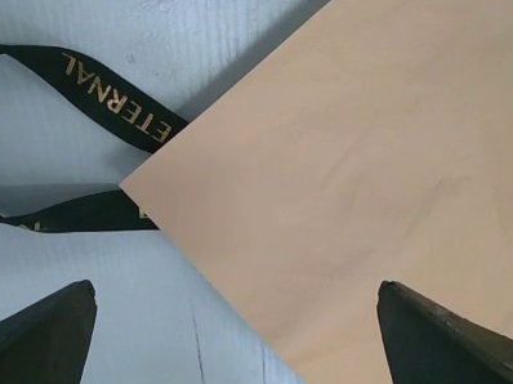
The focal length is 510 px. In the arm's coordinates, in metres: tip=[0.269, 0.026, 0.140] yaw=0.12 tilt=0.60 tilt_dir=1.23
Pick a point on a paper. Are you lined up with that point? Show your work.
Paper: pixel (405, 143)
Going straight down, the gripper lands at: (172, 194)
Gap right in the image ≈ 0.136 m
Gap up in the image ≈ 0.016 m
Image right, in the arm's axes = (cos(yaw), sin(yaw)) = (cos(0.12), sin(0.12)) = (0.993, 0.120)
Image up, in the arm's axes = (-sin(yaw), cos(yaw)) = (-0.120, 0.993)
Move = gap right * image right + gap up * image up = 0.136 * (0.993, 0.120) + 0.016 * (-0.120, 0.993) = (0.133, 0.032) m
New position = tip + move = (0.269, 0.026) + (0.133, 0.032) = (0.402, 0.058) m
Length of the move = sqrt(0.133^2 + 0.032^2) = 0.137 m
Lined up (within 0.02 m)? 0.137 >= 0.02, so no
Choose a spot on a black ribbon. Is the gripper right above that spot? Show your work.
Black ribbon: pixel (112, 103)
Going straight down, the gripper lands at: (172, 194)
Gap right in the image ≈ -0.024 m
Gap up in the image ≈ 0.043 m
Image right, in the arm's axes = (cos(yaw), sin(yaw)) = (cos(0.12), sin(0.12)) = (0.993, 0.120)
Image up, in the arm's axes = (-sin(yaw), cos(yaw)) = (-0.120, 0.993)
Move = gap right * image right + gap up * image up = -0.024 * (0.993, 0.120) + 0.043 * (-0.120, 0.993) = (-0.029, 0.040) m
New position = tip + move = (0.269, 0.026) + (-0.029, 0.040) = (0.240, 0.066) m
Length of the move = sqrt((-0.029)^2 + 0.040^2) = 0.049 m
Lined up (within 0.02 m)? 0.049 >= 0.02, so no
